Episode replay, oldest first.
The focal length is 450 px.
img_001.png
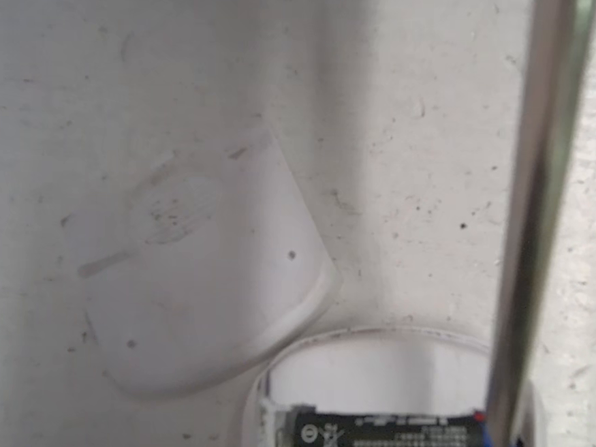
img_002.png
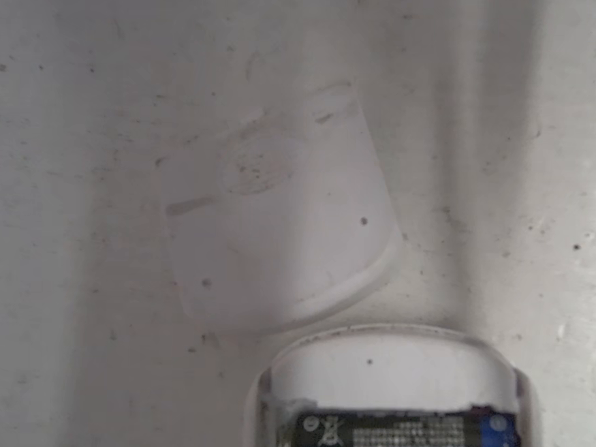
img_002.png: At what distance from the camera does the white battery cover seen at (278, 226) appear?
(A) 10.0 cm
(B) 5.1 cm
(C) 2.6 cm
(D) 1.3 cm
A
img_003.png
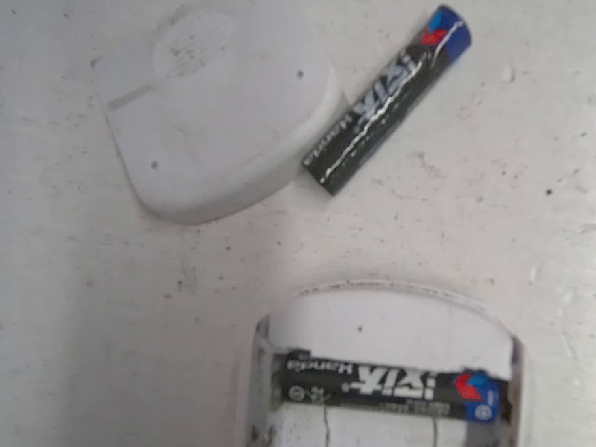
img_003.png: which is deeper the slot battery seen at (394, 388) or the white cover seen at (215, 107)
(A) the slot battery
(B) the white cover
B
